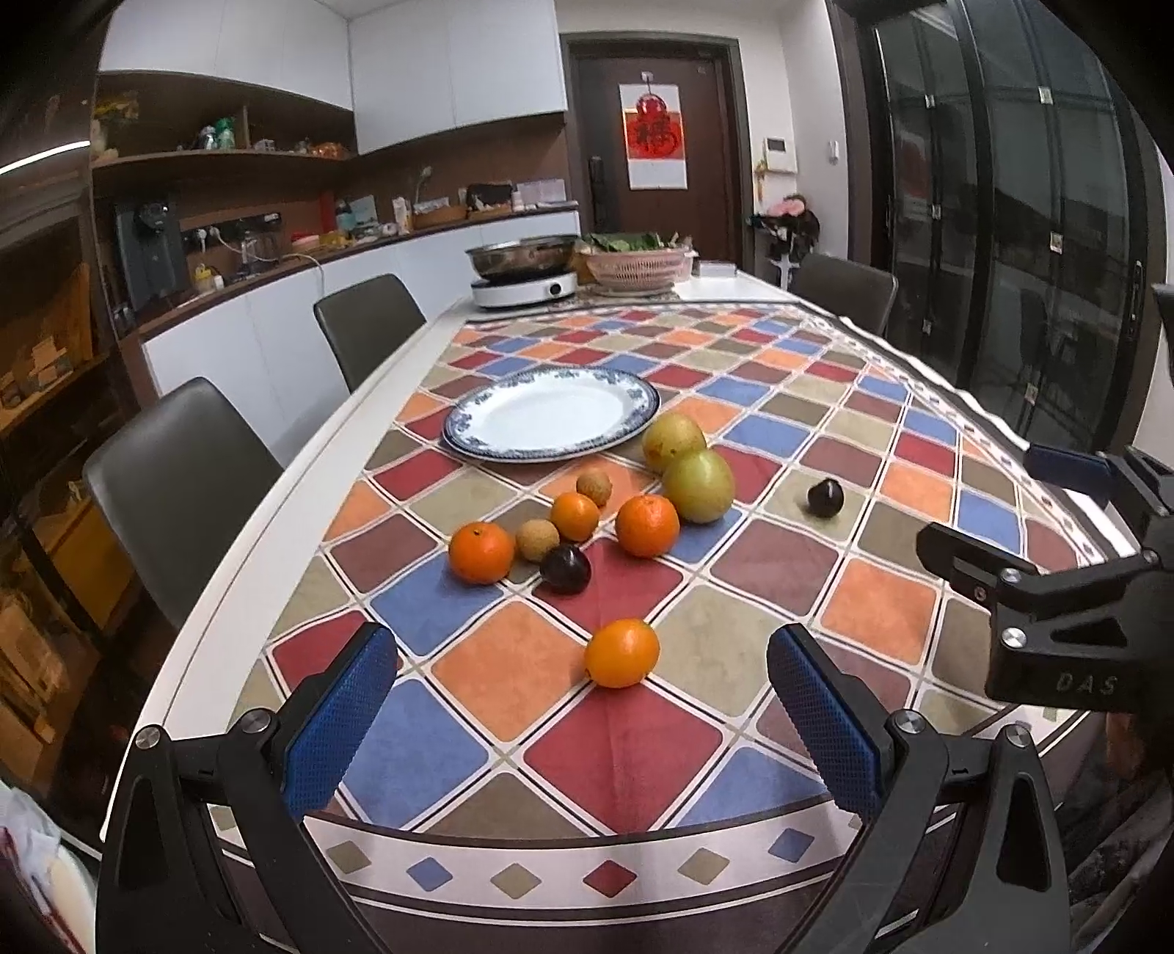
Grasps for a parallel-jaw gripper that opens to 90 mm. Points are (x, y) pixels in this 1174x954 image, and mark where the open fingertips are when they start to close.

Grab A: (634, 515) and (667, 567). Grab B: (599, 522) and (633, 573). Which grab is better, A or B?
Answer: A

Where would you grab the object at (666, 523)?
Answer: [[593, 561], [693, 516]]

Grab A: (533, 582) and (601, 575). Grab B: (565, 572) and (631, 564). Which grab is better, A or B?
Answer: A

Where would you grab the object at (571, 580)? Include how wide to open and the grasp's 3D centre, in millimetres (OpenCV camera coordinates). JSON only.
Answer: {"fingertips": [[533, 596], [600, 561]], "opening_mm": 48, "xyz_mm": [-9, 47, 267]}

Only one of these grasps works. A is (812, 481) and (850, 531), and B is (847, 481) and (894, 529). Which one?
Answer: A

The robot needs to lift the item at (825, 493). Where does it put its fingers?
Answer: [[807, 481], [848, 532]]

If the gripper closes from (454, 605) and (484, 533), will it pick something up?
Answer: Yes

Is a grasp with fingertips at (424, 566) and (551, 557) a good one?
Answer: No

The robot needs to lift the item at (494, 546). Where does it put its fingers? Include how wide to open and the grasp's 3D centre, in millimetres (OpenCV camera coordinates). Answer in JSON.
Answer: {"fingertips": [[441, 554], [526, 589]], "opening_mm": 71, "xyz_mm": [-63, 45, 275]}

